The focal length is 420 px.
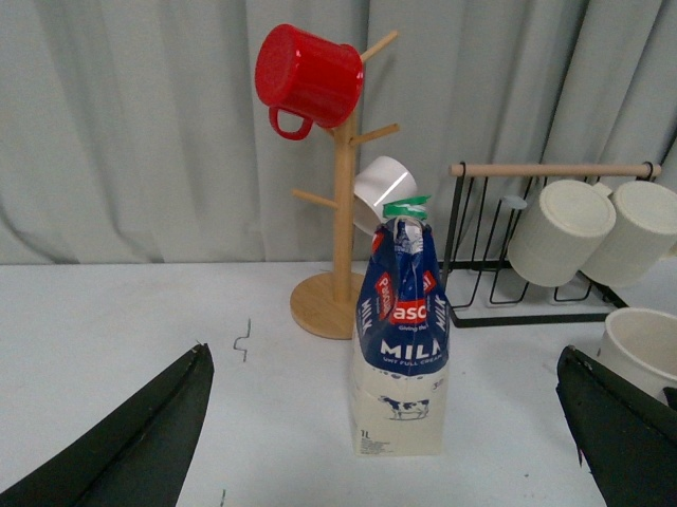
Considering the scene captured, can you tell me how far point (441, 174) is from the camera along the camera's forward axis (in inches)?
21.15

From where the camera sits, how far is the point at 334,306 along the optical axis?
0.506m

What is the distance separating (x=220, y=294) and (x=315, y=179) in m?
0.192

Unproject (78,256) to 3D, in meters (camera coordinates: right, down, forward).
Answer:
(-0.367, -0.006, 0.592)

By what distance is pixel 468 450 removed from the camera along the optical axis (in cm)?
36.1

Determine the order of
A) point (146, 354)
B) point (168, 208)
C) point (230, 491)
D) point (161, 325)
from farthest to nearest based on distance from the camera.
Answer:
point (168, 208), point (161, 325), point (146, 354), point (230, 491)

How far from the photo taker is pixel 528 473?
0.344 meters

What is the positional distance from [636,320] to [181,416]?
1.445 feet

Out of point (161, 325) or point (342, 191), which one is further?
point (161, 325)

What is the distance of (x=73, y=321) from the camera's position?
0.497m

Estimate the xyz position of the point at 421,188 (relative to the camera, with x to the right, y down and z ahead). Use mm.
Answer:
(106, -92, 543)

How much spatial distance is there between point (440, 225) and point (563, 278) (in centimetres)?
17.6

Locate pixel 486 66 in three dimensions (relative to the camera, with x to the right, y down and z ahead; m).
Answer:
(0.166, -0.219, 0.472)

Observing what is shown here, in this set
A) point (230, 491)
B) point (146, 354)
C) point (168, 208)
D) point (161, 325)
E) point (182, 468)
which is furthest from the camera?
point (168, 208)

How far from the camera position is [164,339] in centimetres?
47.3

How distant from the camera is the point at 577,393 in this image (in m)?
0.092

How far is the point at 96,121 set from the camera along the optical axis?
48.0 cm

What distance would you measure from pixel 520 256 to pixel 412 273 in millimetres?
269

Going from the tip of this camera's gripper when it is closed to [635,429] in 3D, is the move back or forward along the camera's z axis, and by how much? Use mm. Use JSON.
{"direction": "back", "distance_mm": 25}

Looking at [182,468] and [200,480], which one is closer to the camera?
[182,468]

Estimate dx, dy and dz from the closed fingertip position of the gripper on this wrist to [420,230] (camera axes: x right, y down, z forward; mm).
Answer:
(42, -40, 164)

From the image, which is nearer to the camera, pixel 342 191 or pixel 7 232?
pixel 342 191

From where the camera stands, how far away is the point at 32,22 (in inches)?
16.17

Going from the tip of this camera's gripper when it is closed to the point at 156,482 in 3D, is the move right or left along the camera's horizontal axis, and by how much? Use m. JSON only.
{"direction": "left", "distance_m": 0.042}

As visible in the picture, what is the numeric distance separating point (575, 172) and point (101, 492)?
1.731ft

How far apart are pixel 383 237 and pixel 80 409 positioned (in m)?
0.327

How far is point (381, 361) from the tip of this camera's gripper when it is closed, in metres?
0.191
